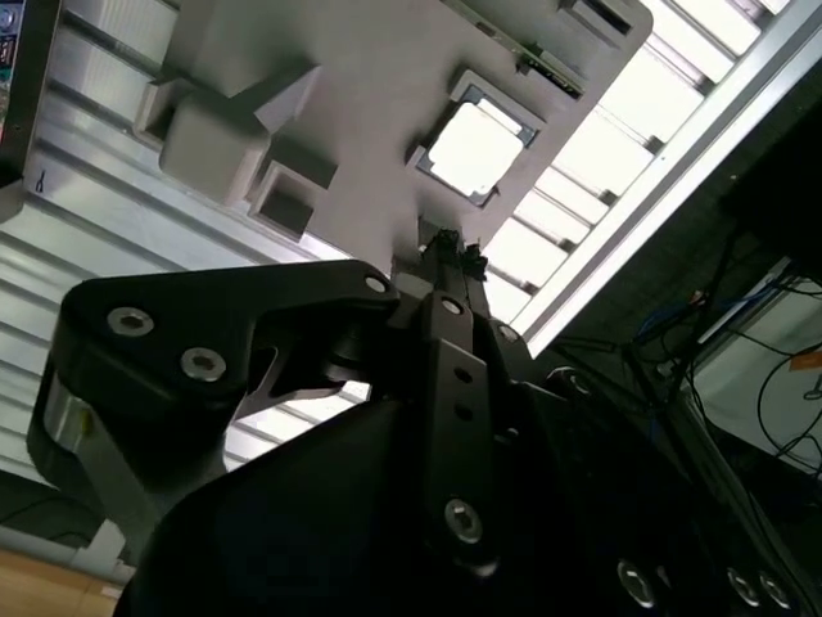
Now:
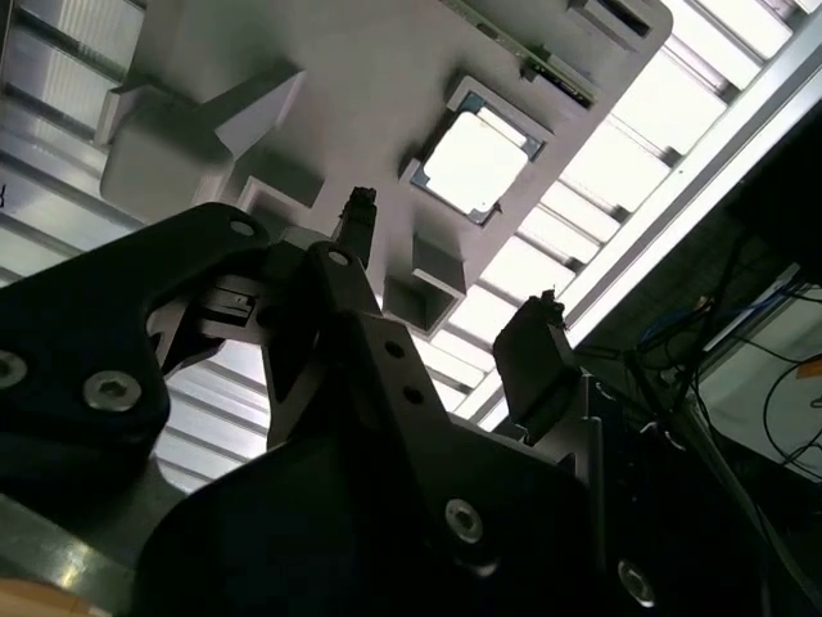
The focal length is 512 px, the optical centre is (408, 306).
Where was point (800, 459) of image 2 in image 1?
[794, 451]
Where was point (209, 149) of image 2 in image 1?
[253, 128]
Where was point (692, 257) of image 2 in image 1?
[688, 252]
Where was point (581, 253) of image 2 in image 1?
[573, 235]
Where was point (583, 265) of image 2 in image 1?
[575, 246]
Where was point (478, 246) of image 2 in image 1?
[478, 226]
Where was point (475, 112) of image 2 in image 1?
[476, 103]
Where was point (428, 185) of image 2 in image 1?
[432, 170]
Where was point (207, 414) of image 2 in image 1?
hidden
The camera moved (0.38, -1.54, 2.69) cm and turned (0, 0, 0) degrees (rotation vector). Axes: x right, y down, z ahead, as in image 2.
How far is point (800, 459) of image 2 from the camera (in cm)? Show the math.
In image 1: (794, 451)
Lens distortion: small
With the camera's turn undone = (794, 451) rotated by (0, 0, 0) degrees = (794, 451)
Parallax in y = 451 - 459 = -8 px, too small to triangulate
Depth by eye ≈ 142.7 cm
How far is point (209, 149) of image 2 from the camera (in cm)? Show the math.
In image 1: (253, 128)
Lens distortion: small
With the camera's turn undone = (253, 128) rotated by (0, 0, 0) degrees = (253, 128)
Parallax in x = 253 - 209 = 44 px
Pixels from centre = 253 - 408 = -155 px
Depth = (focal length × move right - pixels from centre × move ahead) / parallax = (512 × 0.38 - (-155) × 2.69) / 44 = (194.56 - (-416.95)) / 44 = 611.51 / 44 = 13.9 cm
